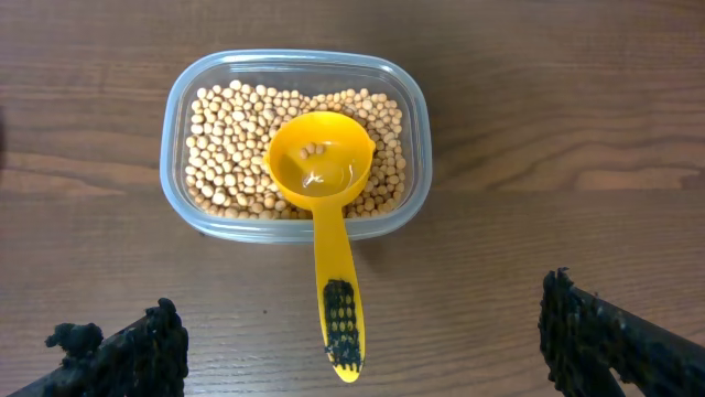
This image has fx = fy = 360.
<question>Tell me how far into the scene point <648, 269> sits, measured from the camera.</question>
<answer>Approx. 11.5 inches</answer>
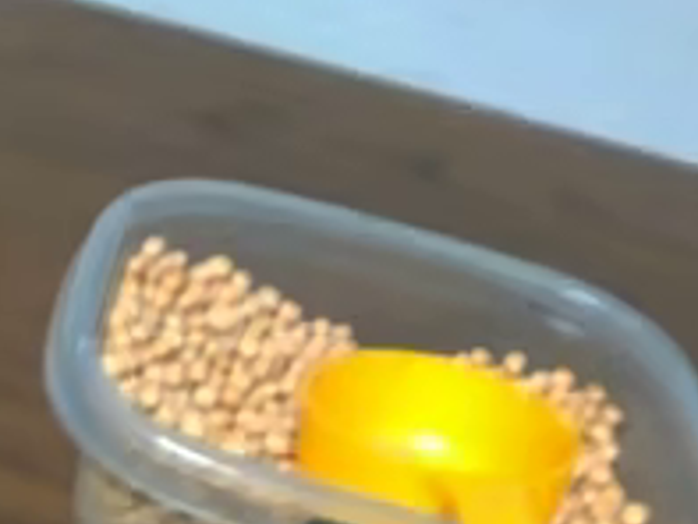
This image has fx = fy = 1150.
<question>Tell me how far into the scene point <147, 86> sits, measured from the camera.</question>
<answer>Approx. 20.3 inches</answer>
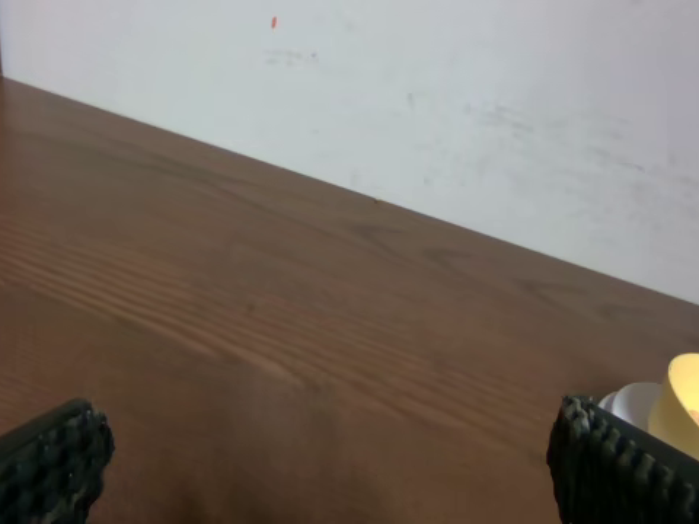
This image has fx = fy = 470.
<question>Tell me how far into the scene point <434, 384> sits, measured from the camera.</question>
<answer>Approx. 14.0 inches</answer>
